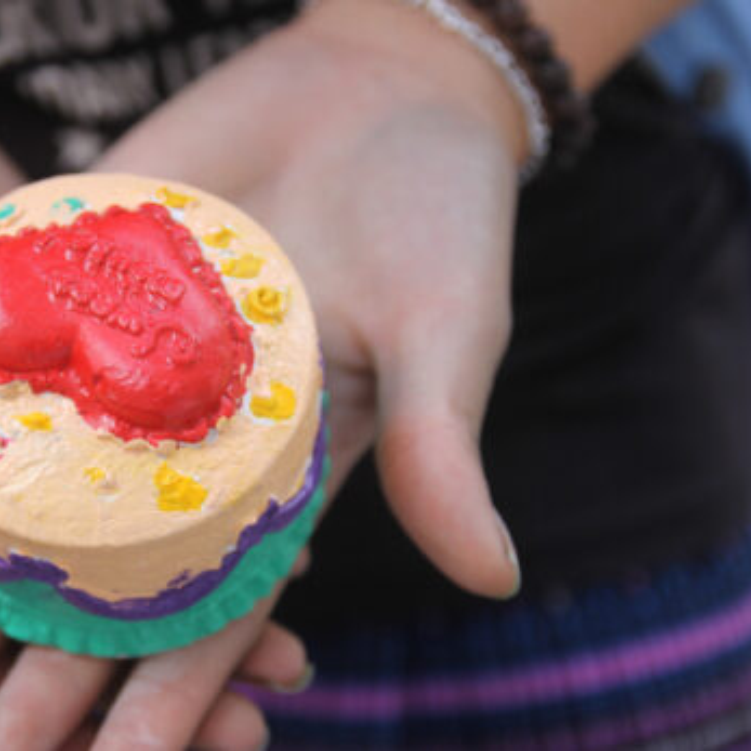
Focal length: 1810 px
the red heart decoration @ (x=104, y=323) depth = 12.2 inches
